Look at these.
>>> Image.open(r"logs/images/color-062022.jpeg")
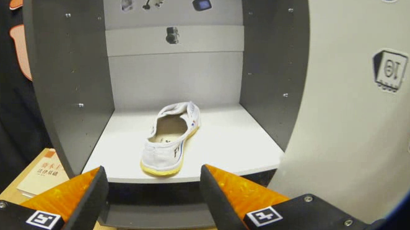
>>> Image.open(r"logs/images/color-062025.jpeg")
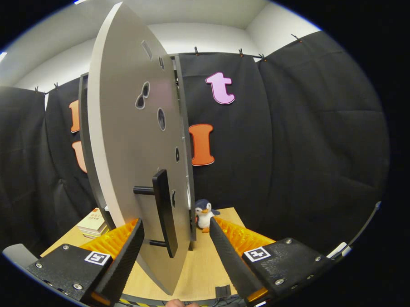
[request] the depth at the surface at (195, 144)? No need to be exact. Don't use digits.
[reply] Ninety-eight centimetres
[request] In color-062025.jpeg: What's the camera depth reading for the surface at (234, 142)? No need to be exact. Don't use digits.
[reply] One hundred one centimetres
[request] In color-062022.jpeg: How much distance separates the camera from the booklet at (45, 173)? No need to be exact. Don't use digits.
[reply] Forty-six centimetres
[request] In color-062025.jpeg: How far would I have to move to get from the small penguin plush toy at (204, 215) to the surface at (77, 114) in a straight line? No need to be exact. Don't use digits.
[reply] One hundred twenty-seven centimetres
